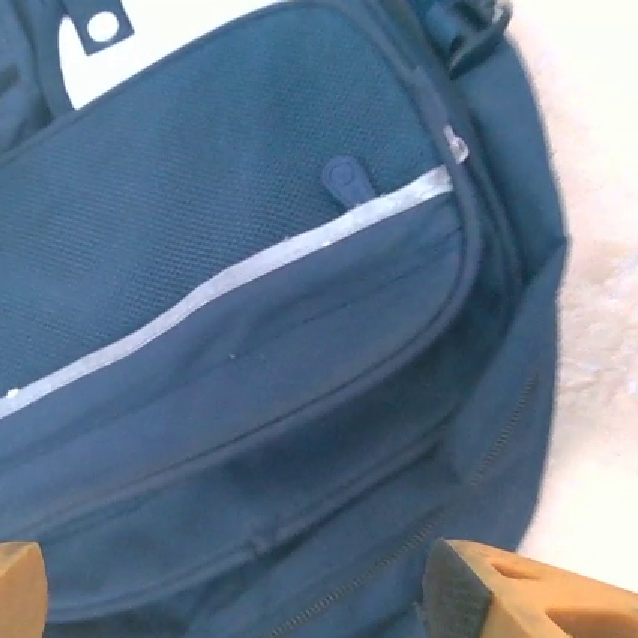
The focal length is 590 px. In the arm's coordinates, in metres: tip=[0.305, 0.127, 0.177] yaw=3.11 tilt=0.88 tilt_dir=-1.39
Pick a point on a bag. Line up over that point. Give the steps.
Bag: at (179, 303)
Where the gripper would land: (317, 583)
Offset right in the image ≈ -0.041 m
Offset up in the image ≈ 0.091 m
Image right, in the arm's axes = (cos(yaw), sin(yaw)) = (cos(3.11), sin(3.11)) = (-1.000, 0.032)
Image up, in the arm's axes = (-sin(yaw), cos(yaw)) = (-0.032, -1.000)
Move = offset right × image right + offset up × image up = -0.041 × (-1.000, 0.032) + 0.091 × (-0.032, -1.000) = (0.038, -0.092) m
Target = tip + move = (0.305, 0.127) + (0.038, -0.092) = (0.343, 0.035) m
Distance to move = √(0.038² + (-0.092)²) = 0.100 m
Lined up already (within 0.02 m)? 0.100 ≥ 0.02, so no
